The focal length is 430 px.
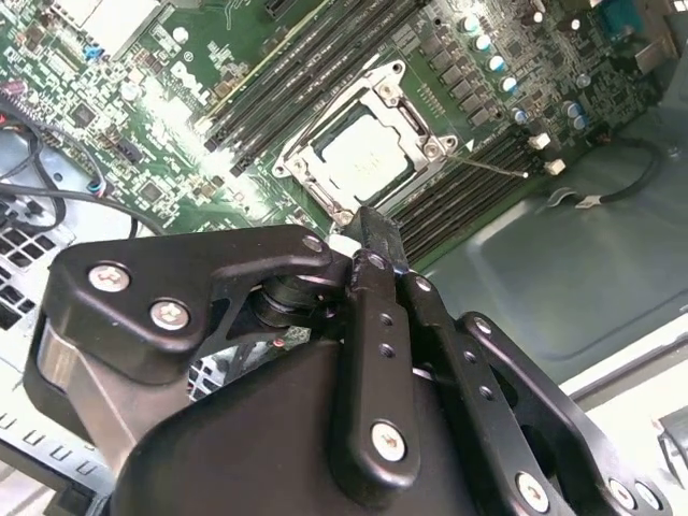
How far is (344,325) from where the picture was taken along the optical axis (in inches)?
3.76

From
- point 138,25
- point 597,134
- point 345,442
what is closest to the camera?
point 345,442

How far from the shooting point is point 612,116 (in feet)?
0.869

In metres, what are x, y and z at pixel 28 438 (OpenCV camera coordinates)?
(-0.197, 0.115, 0.264)

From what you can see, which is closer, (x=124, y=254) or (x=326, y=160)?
(x=124, y=254)

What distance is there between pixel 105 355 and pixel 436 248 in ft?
0.848

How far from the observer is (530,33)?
0.243 meters

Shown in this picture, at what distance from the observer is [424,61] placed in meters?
0.248

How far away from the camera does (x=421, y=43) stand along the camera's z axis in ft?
0.790

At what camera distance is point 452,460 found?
0.074 m

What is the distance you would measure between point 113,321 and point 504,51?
0.850ft

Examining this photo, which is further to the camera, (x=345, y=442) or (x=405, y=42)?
(x=405, y=42)

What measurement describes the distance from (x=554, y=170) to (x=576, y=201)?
0.077ft

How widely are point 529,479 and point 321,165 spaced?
0.738 feet

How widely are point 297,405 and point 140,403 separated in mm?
24

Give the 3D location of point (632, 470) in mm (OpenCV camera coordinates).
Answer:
(60, 44, 87)

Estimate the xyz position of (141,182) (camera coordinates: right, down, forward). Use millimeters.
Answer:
(-132, -48, 278)

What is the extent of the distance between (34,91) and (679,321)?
0.344 meters

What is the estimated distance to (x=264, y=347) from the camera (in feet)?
1.172

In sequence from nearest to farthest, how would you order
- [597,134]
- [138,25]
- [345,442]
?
1. [345,442]
2. [138,25]
3. [597,134]

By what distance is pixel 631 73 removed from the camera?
9.71 inches

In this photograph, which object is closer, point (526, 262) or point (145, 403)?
point (145, 403)

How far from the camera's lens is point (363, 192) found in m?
0.275
